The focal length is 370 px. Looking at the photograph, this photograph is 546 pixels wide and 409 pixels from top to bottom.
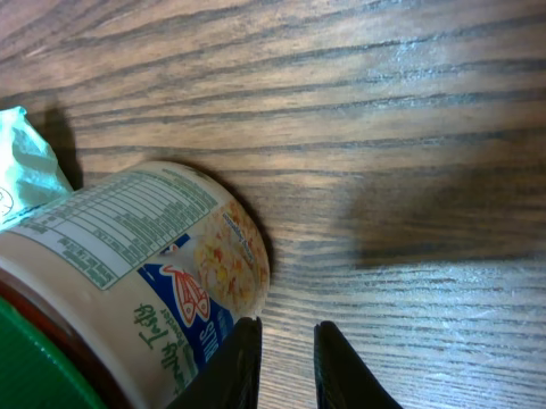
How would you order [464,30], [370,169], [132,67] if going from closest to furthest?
[464,30], [370,169], [132,67]

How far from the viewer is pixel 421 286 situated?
3.86 inches

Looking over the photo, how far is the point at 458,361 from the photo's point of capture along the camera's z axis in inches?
4.06

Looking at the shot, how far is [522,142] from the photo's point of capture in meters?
0.073

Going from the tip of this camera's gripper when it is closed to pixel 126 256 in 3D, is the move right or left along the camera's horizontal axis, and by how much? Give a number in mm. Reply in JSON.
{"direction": "left", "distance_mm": 37}

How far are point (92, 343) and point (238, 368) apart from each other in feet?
0.093

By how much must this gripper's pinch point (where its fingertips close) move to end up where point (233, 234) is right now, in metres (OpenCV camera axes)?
(-0.015, -0.026, 0.010)

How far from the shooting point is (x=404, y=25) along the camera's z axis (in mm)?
74

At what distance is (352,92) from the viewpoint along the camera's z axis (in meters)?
0.085

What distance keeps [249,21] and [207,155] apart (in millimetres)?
41

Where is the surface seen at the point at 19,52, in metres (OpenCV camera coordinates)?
(-0.089, -0.054, 0.133)

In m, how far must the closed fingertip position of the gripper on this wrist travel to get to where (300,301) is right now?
0.027

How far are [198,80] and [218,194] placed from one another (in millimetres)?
33

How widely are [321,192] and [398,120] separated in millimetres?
28

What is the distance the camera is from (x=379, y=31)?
0.251 ft

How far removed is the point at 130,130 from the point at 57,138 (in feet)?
0.134

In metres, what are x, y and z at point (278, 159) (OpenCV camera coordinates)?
(0.002, -0.012, 0.102)

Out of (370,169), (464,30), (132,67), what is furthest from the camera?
(132,67)

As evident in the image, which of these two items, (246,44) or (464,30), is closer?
(464,30)

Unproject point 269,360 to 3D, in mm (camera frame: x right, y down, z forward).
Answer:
(-1, 61, 144)

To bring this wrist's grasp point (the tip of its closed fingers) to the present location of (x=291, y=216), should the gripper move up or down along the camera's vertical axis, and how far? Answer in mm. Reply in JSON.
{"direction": "up", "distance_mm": 31}

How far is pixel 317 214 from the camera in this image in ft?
0.340

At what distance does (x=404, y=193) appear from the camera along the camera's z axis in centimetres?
8.9

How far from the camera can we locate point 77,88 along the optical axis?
0.418ft

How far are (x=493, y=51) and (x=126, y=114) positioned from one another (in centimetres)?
10.4

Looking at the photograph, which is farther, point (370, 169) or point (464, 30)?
point (370, 169)

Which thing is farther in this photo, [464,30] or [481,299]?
[481,299]
